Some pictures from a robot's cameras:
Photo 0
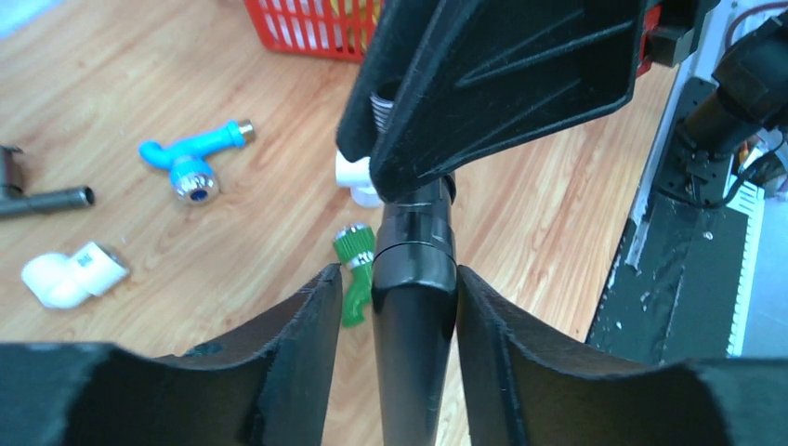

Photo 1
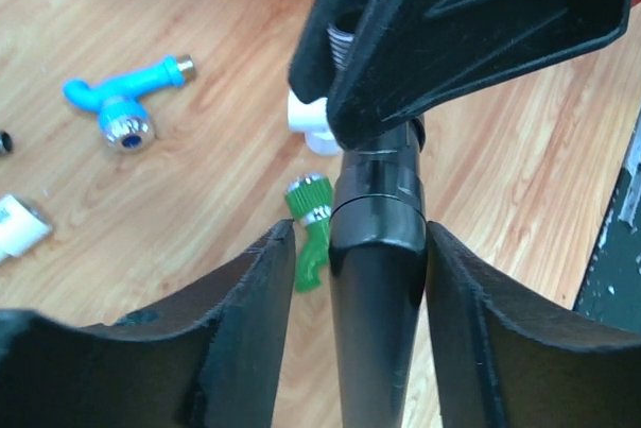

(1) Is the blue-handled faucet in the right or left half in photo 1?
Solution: Left.
